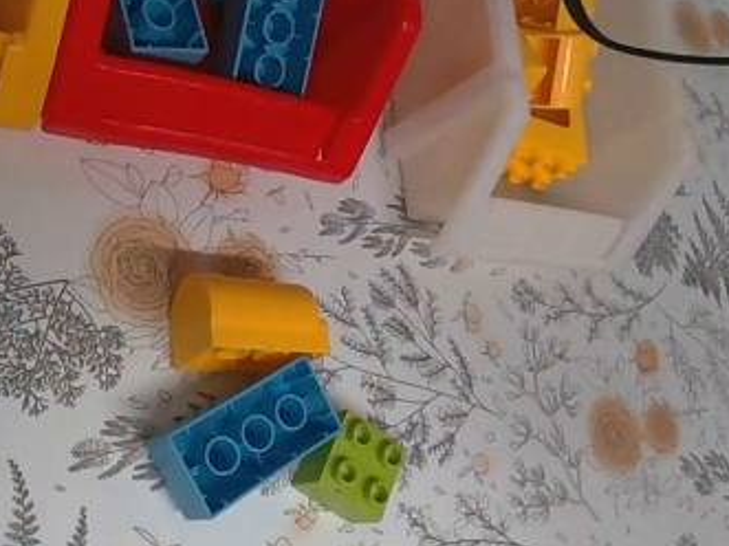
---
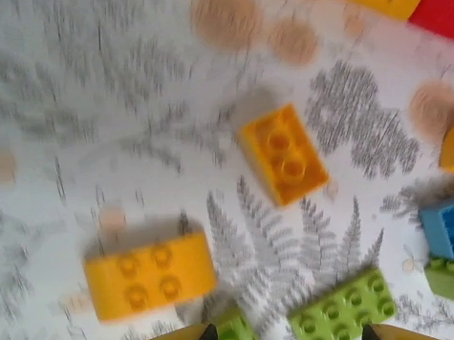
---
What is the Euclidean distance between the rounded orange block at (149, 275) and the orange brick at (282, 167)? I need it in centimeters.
about 8.6cm
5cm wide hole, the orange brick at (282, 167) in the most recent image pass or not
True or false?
true
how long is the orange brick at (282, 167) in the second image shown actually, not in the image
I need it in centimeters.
about 4.7cm
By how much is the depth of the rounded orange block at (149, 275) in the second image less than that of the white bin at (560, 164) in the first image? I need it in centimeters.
23.0cm
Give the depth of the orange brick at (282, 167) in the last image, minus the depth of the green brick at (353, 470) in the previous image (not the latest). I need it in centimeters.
-12.0cm
